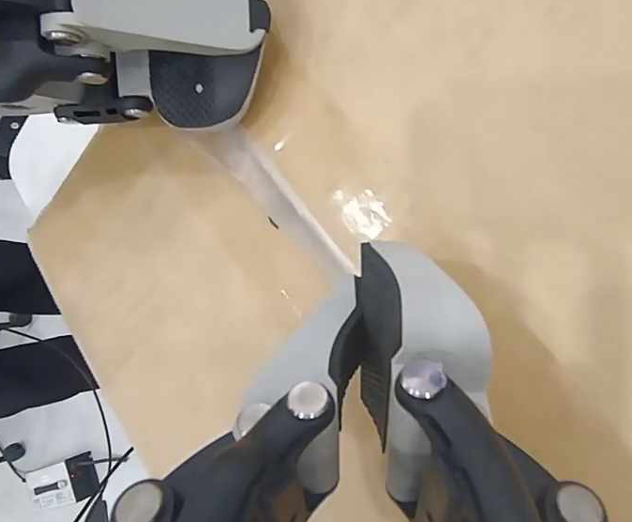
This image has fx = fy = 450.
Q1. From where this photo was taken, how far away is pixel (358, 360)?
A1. 10.3 centimeters

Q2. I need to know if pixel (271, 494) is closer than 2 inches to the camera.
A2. no

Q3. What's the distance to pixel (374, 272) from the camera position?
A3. 10.1 centimeters

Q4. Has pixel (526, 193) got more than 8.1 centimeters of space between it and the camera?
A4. yes

